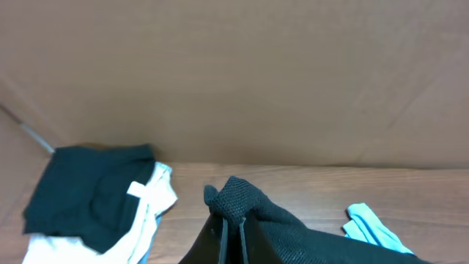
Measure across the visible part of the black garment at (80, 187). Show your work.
Real size ~ 20.5 cm
Edges: (41, 177), (138, 202)
Apparent size = sqrt((138 - 41)**2 + (202 - 177)**2) = 100 px
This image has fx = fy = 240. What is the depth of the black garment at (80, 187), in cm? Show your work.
Distance from the camera = focal length * real size / apparent size = 240 * 20.5 / 100 = 49.2 cm
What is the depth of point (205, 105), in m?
0.500
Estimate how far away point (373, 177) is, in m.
0.710
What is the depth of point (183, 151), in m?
0.653
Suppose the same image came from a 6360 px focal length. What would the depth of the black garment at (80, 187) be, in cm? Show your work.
Distance from the camera = focal length * real size / apparent size = 6360 * 20.5 / 100 = 1303.8 cm
